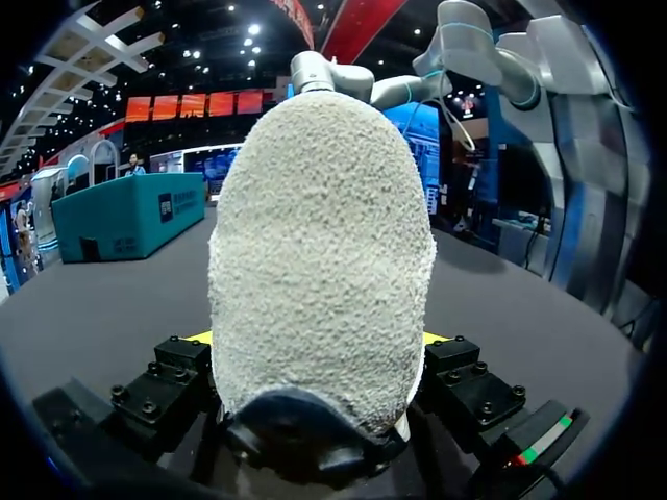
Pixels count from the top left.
* **the surface at (x=372, y=173) or the surface at (x=145, y=233) in front:** The surface at (x=372, y=173).
* **more remote of the surface at (x=178, y=239) and the surface at (x=368, y=402):** The surface at (x=178, y=239).
* **the surface at (x=178, y=239) ↔ the surface at (x=372, y=173) distance:** 47.1 cm.
* **measured depth of the surface at (x=296, y=85):** 38.0 cm.
* **the surface at (x=255, y=98) camera range:** 421.8 cm.
